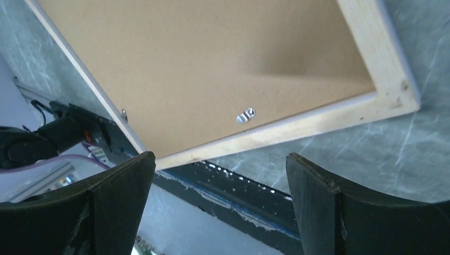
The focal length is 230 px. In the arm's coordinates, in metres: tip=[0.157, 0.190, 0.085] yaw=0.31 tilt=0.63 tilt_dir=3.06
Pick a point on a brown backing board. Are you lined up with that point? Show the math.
Brown backing board: pixel (189, 60)
Spot straight below the gripper: (271, 105)
Error right in the picture ≈ -0.085 m
Error up in the picture ≈ 0.023 m
Picture right, in the arm's axes = (cos(yaw), sin(yaw)) = (cos(0.31), sin(0.31)) = (0.952, 0.305)
Picture up, in the arm's axes = (-sin(yaw), cos(yaw)) = (-0.305, 0.952)
Move = error right × picture right + error up × picture up = -0.085 × (0.952, 0.305) + 0.023 × (-0.305, 0.952) = (-0.088, -0.004) m
New position = tip + move = (0.157, 0.190) + (-0.088, -0.004) = (0.069, 0.186) m
Distance to move = √((-0.088)² + (-0.004)²) = 0.088 m
Lined up (within 0.02 m)? 0.088 ≥ 0.02, so no
